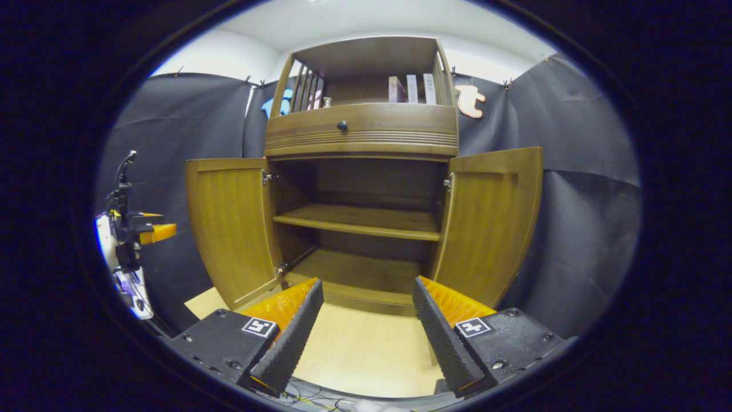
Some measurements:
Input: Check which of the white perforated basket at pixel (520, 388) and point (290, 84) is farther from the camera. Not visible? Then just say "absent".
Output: absent
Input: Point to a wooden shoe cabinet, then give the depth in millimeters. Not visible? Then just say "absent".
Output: (360, 131), 298 millimetres
